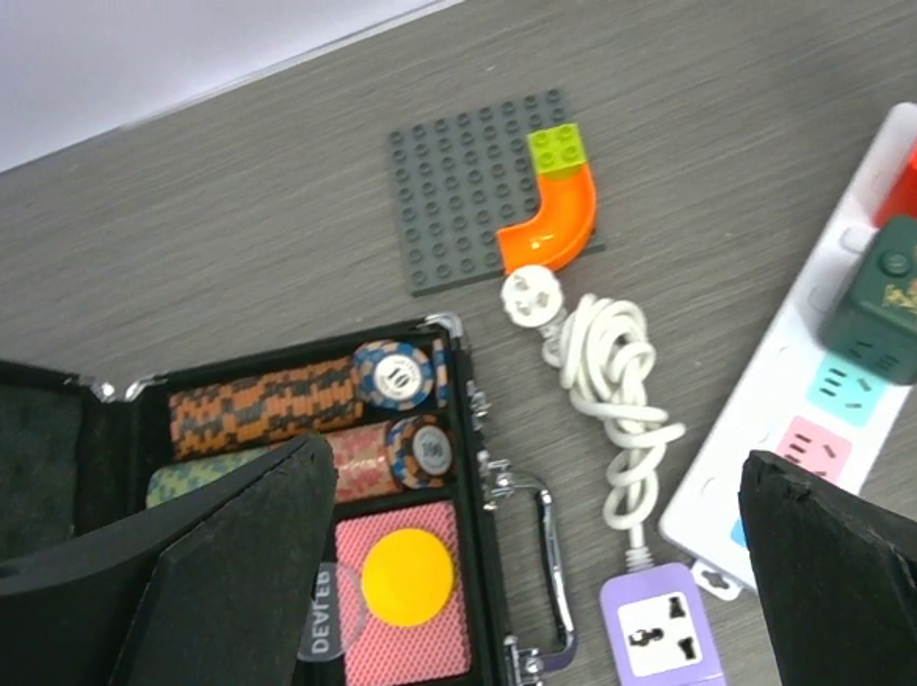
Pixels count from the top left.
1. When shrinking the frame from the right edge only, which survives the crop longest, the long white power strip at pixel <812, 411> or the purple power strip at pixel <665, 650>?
the purple power strip
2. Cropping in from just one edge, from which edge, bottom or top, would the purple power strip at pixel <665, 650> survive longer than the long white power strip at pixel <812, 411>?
top
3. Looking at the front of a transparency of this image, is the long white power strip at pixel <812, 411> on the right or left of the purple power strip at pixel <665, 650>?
right
